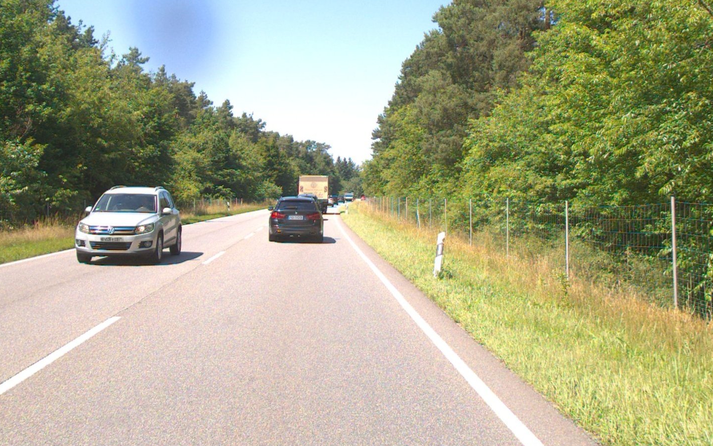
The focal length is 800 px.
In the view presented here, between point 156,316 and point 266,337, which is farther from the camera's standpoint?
point 156,316

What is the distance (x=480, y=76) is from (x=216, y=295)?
147 feet

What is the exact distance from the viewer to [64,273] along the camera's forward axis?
50.1 ft

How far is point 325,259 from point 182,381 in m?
13.0

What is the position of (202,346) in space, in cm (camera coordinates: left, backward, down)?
(158, -822, 120)

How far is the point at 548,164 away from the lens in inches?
1093

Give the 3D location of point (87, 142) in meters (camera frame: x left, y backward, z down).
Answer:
(14.00, -41.30, -4.01)

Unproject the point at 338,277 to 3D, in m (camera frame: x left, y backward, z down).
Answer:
(0.34, -15.43, 0.99)

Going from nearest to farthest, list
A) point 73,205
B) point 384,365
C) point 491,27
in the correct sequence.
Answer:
point 384,365
point 73,205
point 491,27

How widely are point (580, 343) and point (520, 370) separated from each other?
1.26 meters

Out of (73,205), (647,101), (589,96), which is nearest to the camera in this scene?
(647,101)

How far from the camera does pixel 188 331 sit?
30.0 ft

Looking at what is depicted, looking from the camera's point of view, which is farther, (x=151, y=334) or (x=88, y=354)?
(x=151, y=334)

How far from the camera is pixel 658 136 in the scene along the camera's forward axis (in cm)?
1334

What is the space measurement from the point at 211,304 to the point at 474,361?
4741 mm

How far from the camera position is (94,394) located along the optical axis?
6.15 meters

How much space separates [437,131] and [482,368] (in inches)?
2029

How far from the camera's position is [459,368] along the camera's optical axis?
7.32 metres

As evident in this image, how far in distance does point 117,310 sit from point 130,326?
4.46 feet

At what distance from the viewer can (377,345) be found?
8.34 m

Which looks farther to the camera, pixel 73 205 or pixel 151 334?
pixel 73 205

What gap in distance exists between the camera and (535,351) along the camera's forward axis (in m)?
7.57

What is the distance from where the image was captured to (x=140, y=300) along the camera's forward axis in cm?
1153
